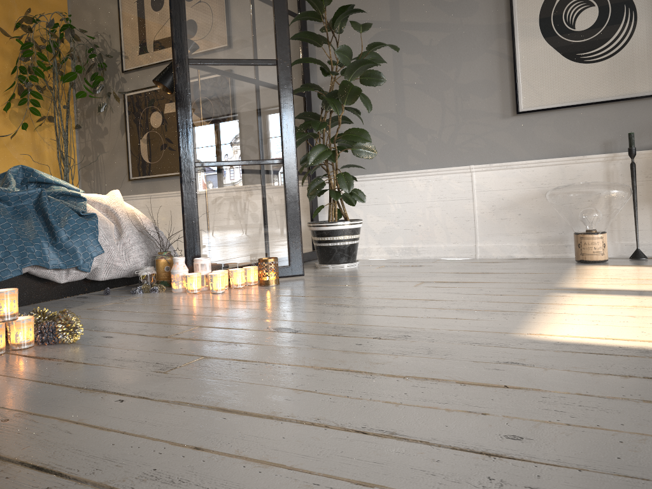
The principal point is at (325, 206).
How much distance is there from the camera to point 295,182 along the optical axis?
3.15 metres

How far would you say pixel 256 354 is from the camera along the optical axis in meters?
1.55

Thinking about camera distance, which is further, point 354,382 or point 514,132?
point 514,132

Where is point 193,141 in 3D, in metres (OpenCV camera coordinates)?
(-0.71, -0.35, 3.03)

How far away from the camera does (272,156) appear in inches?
123

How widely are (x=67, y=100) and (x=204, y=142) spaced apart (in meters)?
3.09

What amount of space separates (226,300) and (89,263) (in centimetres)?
84

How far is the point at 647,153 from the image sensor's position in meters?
3.14

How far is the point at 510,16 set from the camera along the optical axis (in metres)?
3.49

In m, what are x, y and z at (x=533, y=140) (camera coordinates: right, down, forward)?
(1.27, -0.40, 3.45)

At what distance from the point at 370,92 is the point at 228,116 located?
1270 mm

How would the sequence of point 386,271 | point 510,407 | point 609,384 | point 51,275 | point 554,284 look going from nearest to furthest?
point 510,407
point 609,384
point 554,284
point 51,275
point 386,271

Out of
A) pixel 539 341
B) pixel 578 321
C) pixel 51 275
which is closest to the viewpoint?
pixel 539 341

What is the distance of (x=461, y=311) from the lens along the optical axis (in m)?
1.99

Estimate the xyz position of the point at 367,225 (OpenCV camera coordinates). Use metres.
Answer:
(0.29, 0.14, 4.01)

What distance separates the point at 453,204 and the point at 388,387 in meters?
2.61

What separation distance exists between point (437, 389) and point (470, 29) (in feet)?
9.66

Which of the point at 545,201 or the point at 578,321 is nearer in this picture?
the point at 578,321

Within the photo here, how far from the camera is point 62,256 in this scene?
2.78 metres

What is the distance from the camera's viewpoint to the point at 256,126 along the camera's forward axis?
3.12 meters

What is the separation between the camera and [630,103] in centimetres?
319

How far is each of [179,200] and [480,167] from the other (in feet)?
8.54

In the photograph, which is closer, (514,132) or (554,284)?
(554,284)
